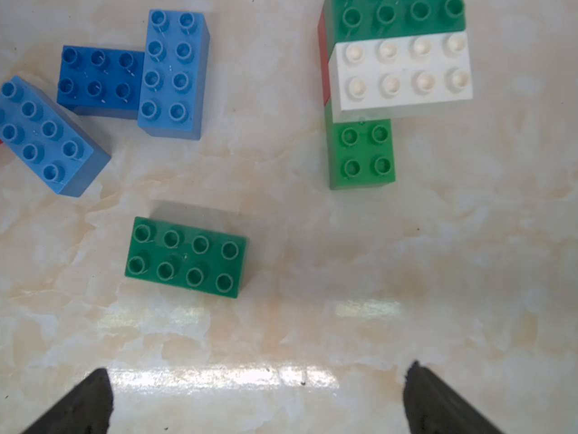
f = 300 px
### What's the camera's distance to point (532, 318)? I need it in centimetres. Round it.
Approximately 20 centimetres.

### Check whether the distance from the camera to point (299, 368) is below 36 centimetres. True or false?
true

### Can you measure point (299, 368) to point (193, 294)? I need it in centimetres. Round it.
Close to 8 centimetres.

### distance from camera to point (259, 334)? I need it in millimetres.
I'd say 187 millimetres.

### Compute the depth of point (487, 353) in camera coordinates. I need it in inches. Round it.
The depth is 8 inches.

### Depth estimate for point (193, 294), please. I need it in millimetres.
186 millimetres from the camera.

